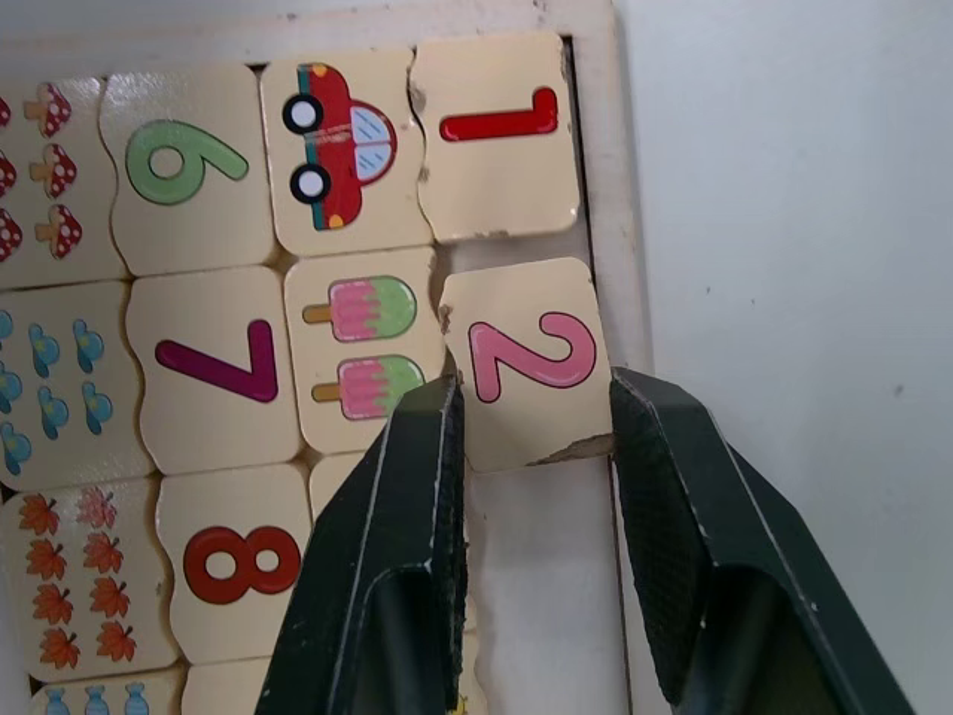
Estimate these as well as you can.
Measure the width of the tile at (x=521, y=323) from the image. Use centimeters. Answer: 2.5
Tell me the distance between the camera and the tile at (x=521, y=323). Use centimeters. Answer: 10.1
